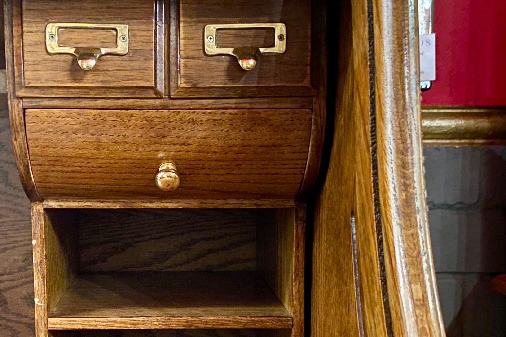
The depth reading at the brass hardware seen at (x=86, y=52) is 83.4 centimeters.
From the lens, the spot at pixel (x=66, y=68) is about 84.5 centimeters away.
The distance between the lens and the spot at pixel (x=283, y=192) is 89.6 centimeters.
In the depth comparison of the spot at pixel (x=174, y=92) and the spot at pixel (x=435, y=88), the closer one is the spot at pixel (x=174, y=92).
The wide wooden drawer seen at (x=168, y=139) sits 86.1 centimeters from the camera.
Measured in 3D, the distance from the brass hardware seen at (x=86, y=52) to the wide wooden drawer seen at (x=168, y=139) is 10.3 centimeters.
